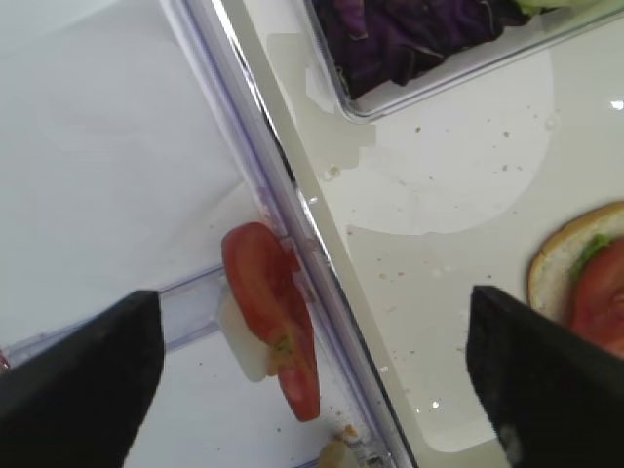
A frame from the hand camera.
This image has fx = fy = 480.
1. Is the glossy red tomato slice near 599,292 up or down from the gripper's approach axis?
Down.
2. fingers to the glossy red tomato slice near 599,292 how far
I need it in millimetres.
182 millimetres.
